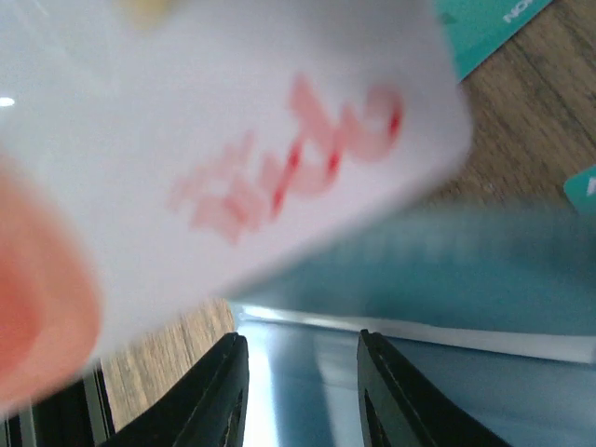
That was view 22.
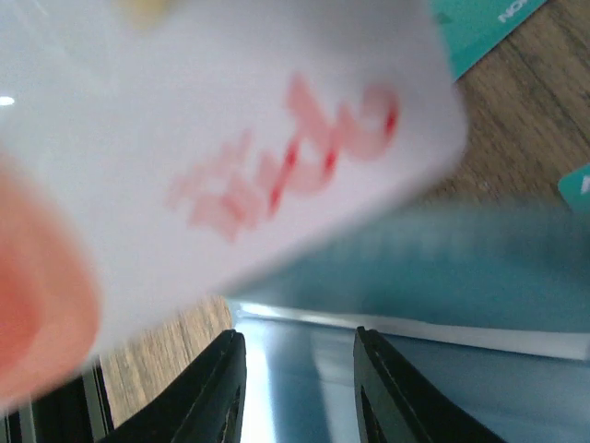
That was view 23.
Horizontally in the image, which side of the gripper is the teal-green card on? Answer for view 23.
right

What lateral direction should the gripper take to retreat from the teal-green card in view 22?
left

